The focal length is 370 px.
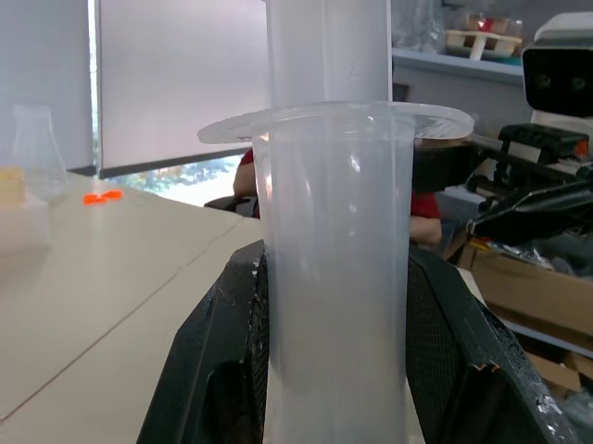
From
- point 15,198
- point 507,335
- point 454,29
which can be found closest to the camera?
point 507,335

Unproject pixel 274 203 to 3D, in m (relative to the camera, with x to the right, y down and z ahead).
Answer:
(-0.005, -0.005, 0.082)

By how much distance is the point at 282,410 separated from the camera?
0.294ft

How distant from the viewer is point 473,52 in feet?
3.526

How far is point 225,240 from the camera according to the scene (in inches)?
21.35

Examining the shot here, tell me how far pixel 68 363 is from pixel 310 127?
305 millimetres

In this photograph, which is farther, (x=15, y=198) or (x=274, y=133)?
(x=15, y=198)

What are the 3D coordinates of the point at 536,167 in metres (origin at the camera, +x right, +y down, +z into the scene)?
(0.112, -0.027, 0.170)

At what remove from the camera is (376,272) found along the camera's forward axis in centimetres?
7.8

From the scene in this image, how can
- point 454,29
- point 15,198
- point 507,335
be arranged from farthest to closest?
point 454,29, point 15,198, point 507,335

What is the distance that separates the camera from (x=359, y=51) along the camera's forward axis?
8.0cm

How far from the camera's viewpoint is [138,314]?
0.349 meters

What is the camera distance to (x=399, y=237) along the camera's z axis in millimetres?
81

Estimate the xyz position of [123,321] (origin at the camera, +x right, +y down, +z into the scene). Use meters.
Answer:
(-0.161, 0.091, 0.337)

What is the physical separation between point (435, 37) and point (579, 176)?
119.2cm

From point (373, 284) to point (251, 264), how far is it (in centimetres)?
2.7

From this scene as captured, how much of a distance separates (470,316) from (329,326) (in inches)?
1.13

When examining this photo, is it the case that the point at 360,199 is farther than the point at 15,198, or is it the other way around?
the point at 15,198

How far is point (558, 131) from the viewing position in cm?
18.2

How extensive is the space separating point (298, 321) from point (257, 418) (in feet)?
0.072

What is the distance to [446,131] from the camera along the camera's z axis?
0.091 m

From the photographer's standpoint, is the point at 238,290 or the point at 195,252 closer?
the point at 238,290

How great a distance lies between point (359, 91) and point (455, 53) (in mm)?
1269
